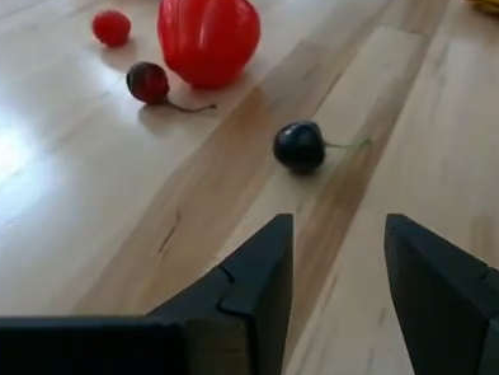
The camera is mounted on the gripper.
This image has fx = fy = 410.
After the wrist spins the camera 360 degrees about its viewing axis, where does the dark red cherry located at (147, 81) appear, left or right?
left
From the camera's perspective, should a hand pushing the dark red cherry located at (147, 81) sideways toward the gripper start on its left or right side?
left
